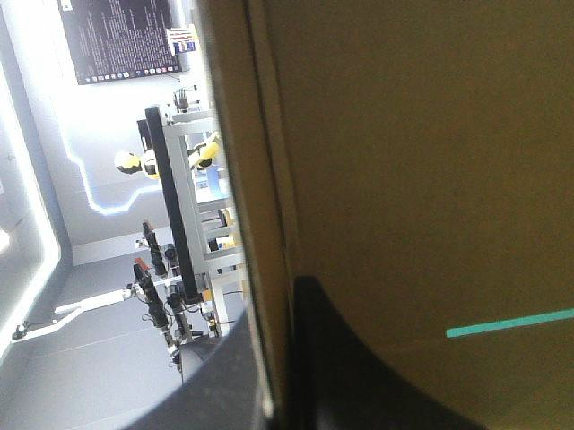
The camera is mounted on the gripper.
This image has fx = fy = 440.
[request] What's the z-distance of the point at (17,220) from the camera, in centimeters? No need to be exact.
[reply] ~439 cm
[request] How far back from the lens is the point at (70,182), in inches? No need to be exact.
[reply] ~196 in
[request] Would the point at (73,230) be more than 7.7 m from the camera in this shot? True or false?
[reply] false
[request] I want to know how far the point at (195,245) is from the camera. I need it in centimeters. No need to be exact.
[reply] ~179 cm
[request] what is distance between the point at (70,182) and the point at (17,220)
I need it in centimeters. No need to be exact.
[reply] ~74 cm
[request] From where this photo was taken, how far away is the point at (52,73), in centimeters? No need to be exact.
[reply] ~471 cm
